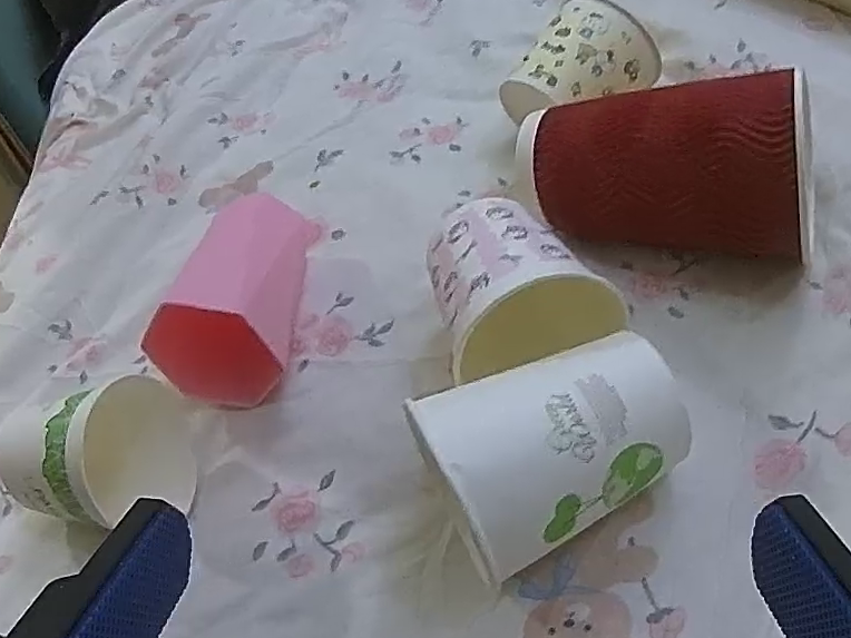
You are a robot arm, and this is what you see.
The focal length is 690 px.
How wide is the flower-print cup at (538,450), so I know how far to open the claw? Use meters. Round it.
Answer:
~0.06 m
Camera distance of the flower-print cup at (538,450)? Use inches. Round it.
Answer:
~8 in
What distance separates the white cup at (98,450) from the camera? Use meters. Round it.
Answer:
~0.25 m
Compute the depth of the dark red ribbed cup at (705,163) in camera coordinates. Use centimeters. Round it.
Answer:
~25 cm
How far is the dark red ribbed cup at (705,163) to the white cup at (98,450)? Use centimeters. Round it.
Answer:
~27 cm
